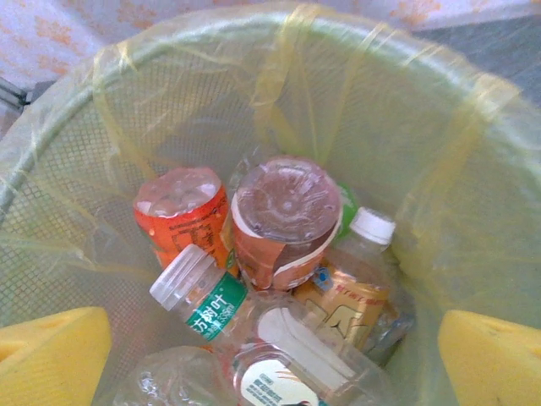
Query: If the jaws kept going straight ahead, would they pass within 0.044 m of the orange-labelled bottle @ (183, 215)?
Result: no
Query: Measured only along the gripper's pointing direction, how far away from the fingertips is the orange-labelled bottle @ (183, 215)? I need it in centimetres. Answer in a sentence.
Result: Along the gripper's pointing direction, the orange-labelled bottle @ (183, 215) lies ahead of the fingertips by 11.4 cm.
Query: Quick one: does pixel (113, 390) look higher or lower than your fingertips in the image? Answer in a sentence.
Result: Pixel (113, 390) is lower in the image.
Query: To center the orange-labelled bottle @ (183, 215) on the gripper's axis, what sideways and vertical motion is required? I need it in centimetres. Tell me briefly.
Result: It's 5.7 cm to the left and 2.7 cm down.
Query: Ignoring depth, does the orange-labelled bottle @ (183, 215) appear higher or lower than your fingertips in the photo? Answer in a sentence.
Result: The orange-labelled bottle @ (183, 215) is higher in the photo.
